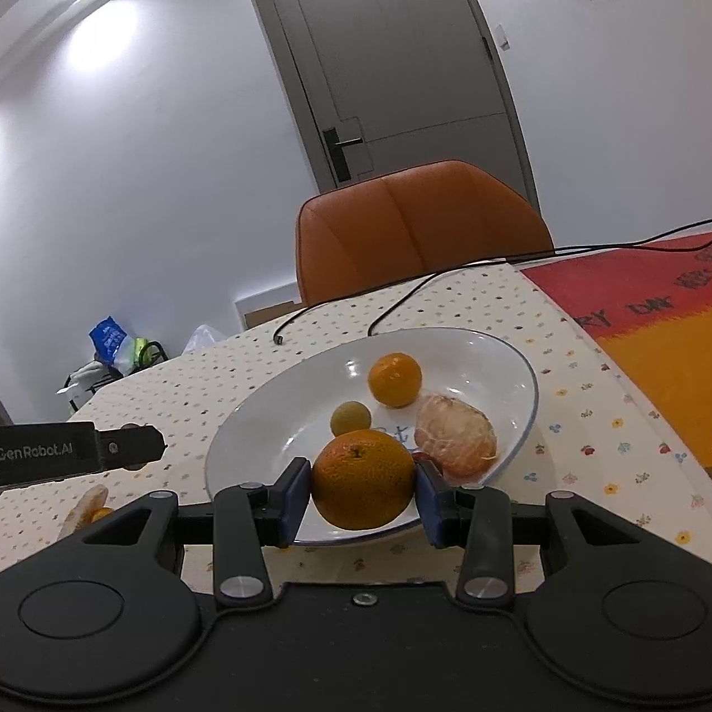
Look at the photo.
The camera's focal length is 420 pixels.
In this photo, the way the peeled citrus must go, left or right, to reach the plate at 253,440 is left.
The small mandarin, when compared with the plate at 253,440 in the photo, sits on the right.
